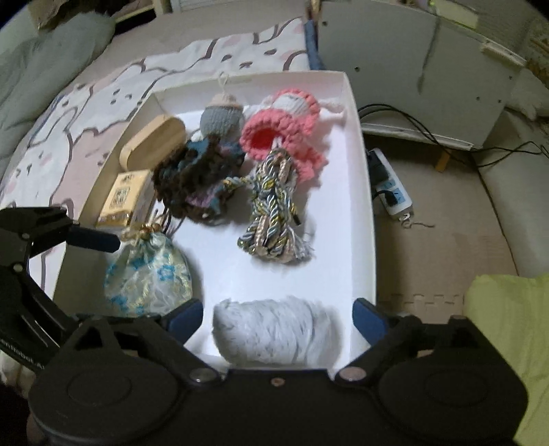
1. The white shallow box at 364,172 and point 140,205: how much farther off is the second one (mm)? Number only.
48
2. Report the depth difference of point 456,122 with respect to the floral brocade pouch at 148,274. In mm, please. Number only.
204
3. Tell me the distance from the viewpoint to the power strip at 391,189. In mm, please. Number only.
479
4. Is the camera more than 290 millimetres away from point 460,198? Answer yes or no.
Yes
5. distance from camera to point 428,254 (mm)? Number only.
448
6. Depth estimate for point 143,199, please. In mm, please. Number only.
238
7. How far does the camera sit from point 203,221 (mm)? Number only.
233
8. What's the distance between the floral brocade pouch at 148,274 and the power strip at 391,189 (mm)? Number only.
463
